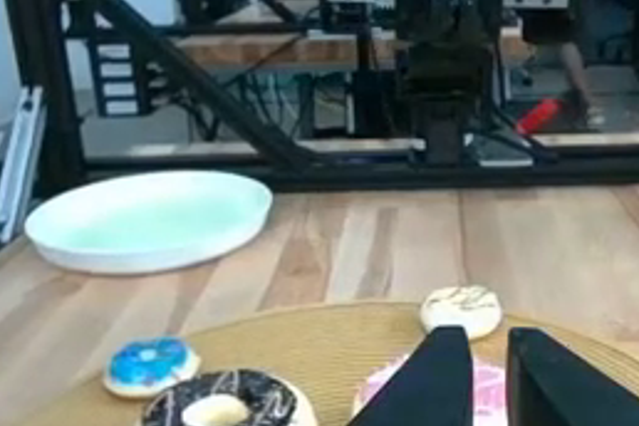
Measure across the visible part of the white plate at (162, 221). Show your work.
True span ≈ 18.1 cm
Edge pixels: (31, 238), (267, 208)
Span in pixels = √((267 - 31)² + (238 - 208)²) = 238 px
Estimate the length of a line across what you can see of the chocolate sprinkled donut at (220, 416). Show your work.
True span ≈ 6.7 cm
Edge pixels: (141, 423), (294, 410)
Span in pixels = √((294 - 141)² + (423 - 410)²) = 154 px
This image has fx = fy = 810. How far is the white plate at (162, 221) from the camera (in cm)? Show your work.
Distance = focal length × true span / span in pixels = 810 × 18.1 / 238 = 61.6 cm
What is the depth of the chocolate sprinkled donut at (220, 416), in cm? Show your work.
Distance = focal length × true span / span in pixels = 810 × 6.7 / 154 = 35.2 cm
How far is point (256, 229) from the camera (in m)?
0.645
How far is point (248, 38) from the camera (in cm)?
172.7
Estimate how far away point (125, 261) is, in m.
0.583
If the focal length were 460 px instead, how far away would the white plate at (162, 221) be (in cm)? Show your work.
Distance = focal length × true span / span in pixels = 460 × 18.1 / 238 = 35.0 cm
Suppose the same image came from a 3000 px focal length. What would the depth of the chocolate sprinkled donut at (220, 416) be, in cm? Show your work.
Distance = focal length × true span / span in pixels = 3000 × 6.7 / 154 = 130.5 cm
